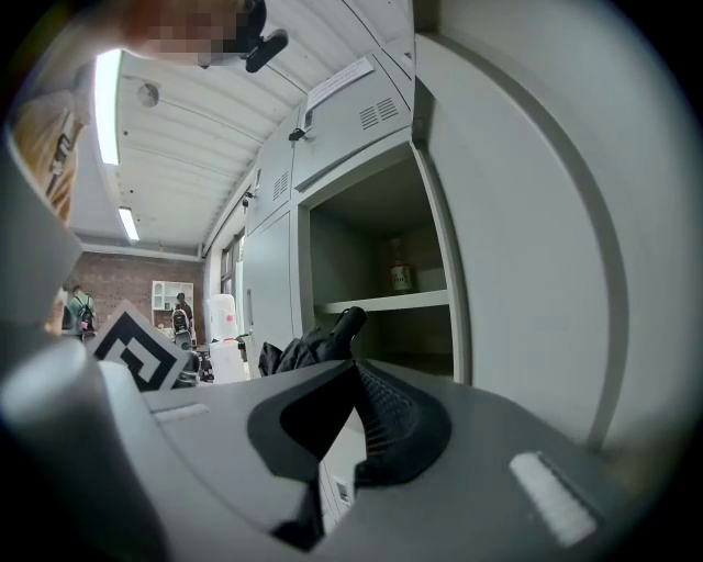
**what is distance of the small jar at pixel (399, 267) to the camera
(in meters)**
0.516

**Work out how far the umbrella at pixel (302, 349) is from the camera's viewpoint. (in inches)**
6.9

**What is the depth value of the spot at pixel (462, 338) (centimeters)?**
14.0

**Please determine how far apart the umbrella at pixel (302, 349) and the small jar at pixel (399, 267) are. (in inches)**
16.3

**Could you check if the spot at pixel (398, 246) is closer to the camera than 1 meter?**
yes

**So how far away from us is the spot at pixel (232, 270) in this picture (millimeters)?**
2848

